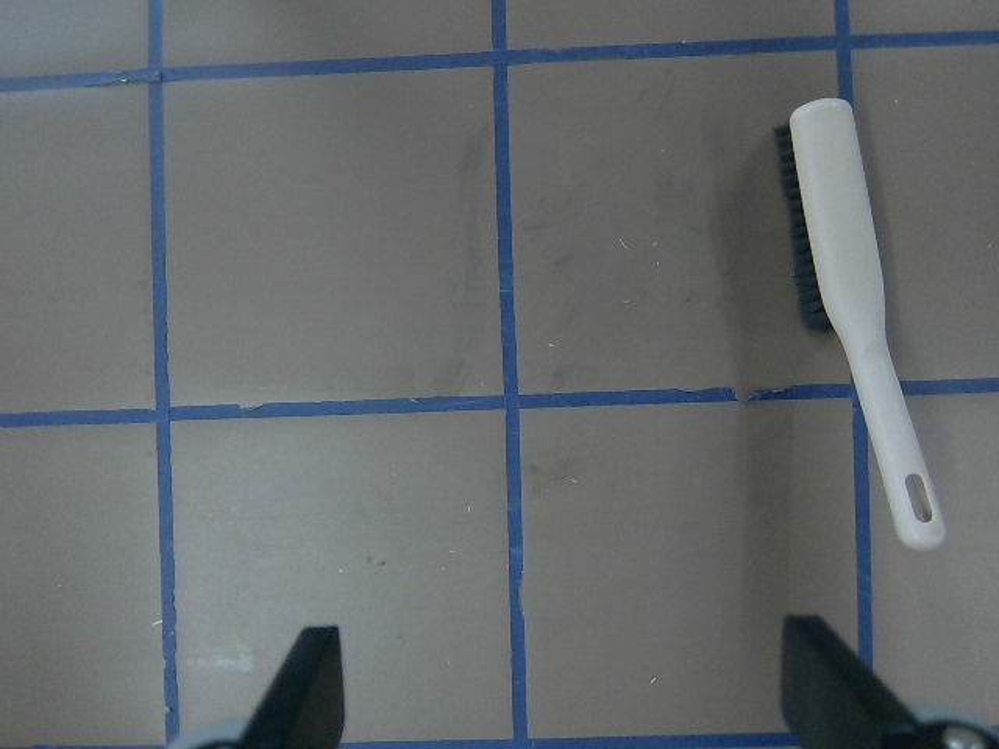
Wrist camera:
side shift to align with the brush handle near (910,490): right: 0.219 m
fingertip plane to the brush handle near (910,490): 0.253 m
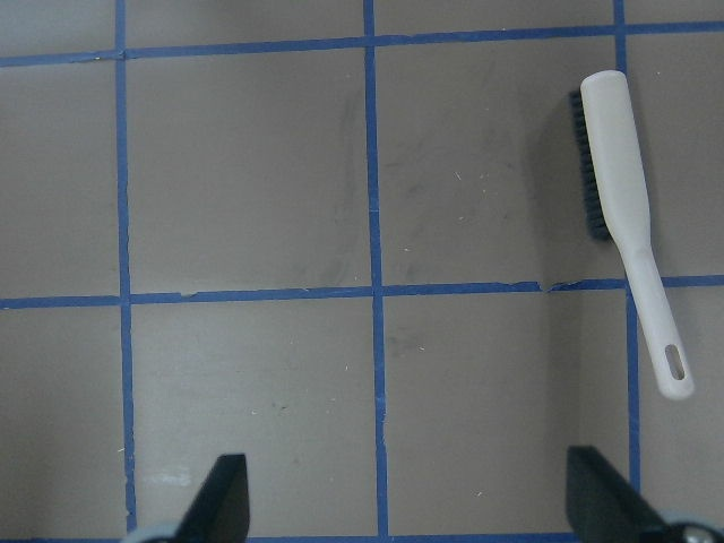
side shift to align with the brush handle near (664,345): right: 0.220 m
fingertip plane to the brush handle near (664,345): 0.249 m
